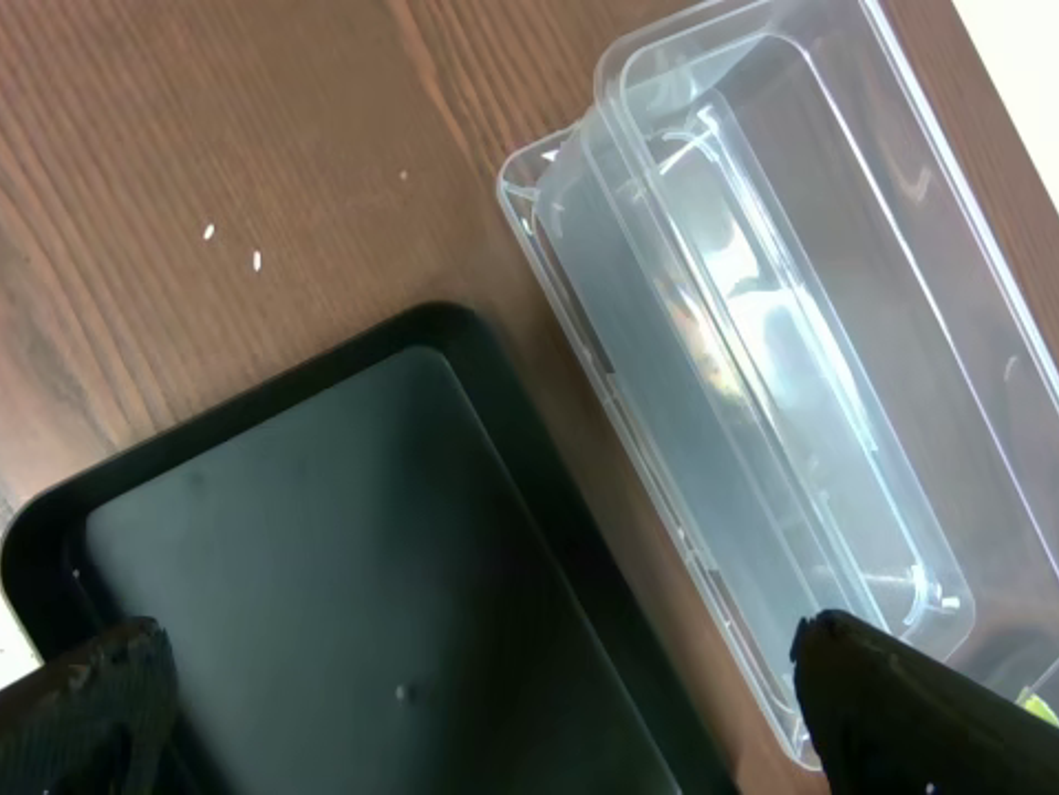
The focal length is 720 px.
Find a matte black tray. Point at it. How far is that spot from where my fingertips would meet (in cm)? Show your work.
Where the fingertips would meet: pixel (472, 653), depth ≈ 9.5 cm
Matte black tray: pixel (345, 531), depth ≈ 29.2 cm
Ahead = object depth − fingertip depth = 29.2 − 9.5 = 19.7 cm
Right of the fingertips ≈ -5.4 cm
Down from the fingertips ≈ 2.0 cm
Straight-line distance = √(ahead² + right² + down²) = √(19.7² + (-5.4)² + 2.0²) = 20.5 cm
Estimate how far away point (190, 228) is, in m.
0.29
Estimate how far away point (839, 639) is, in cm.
8.2
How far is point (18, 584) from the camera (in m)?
0.23
